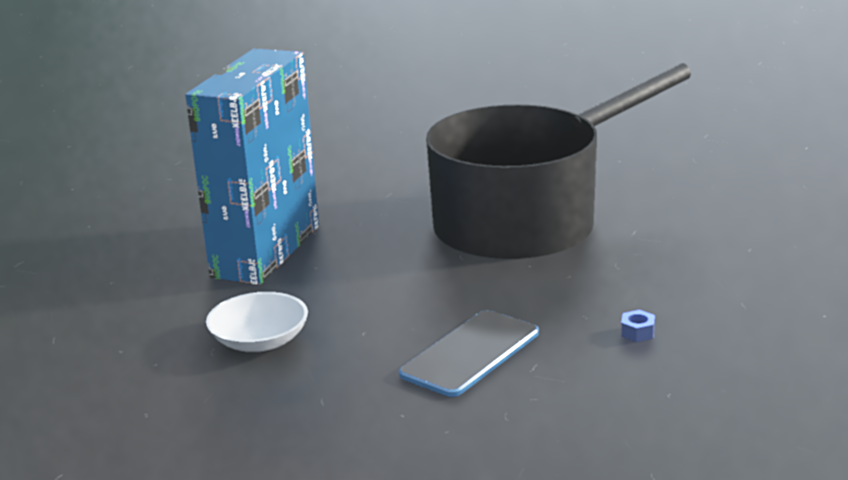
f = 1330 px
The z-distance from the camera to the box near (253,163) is 1.45 m.
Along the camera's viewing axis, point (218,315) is 1.39 m out.
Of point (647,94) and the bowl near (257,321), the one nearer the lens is the bowl near (257,321).
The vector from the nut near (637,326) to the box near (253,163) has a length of 0.45 m.
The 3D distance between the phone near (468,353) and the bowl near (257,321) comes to 0.24 m.
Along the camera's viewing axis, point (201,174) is 1.46 m out.
